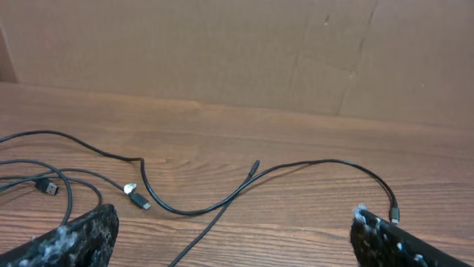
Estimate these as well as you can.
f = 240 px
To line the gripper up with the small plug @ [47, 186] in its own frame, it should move 24.2cm left and 12.1cm down.
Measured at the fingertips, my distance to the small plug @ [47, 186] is 31.9cm.
